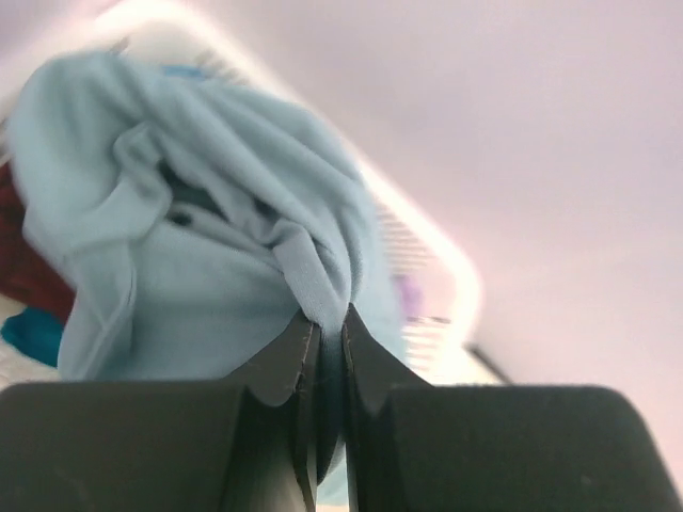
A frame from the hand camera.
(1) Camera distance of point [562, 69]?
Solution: ~225 millimeters.
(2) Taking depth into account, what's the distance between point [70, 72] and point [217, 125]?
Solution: ~61 millimeters.
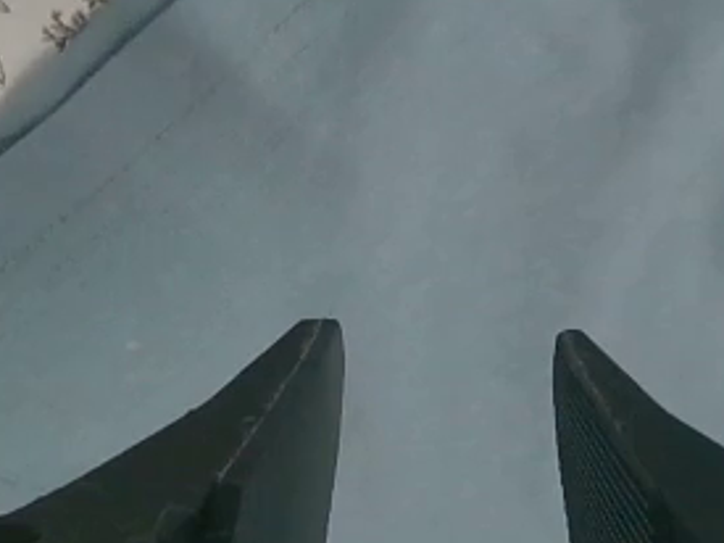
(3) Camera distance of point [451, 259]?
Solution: ~228 millimeters.
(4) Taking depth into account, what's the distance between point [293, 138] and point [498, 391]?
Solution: ~89 millimeters.
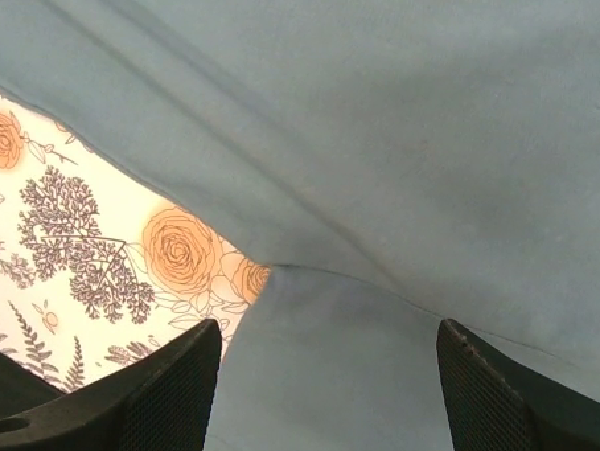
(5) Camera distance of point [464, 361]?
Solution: ~116 millimeters.
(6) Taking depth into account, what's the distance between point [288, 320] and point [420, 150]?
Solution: ~88 millimeters.
